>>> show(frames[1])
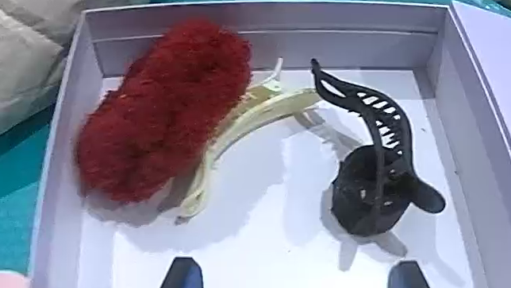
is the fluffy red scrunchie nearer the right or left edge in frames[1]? left
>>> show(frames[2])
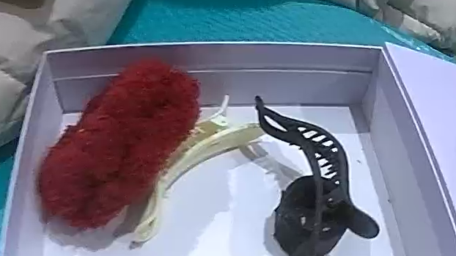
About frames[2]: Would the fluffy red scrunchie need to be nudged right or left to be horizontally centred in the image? right
